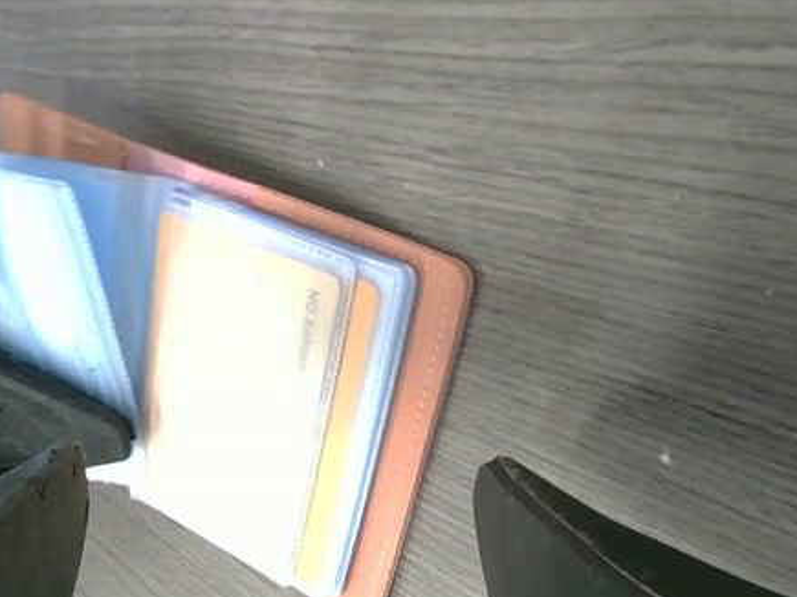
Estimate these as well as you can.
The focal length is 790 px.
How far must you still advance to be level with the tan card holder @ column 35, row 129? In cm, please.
13.6 cm
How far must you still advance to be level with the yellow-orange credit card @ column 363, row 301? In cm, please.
4.5 cm
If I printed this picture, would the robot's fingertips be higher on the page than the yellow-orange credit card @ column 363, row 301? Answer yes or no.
no
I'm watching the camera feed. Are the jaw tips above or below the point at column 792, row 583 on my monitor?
above
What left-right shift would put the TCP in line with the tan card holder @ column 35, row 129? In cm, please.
7.9 cm left
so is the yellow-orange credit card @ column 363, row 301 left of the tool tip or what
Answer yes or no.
no
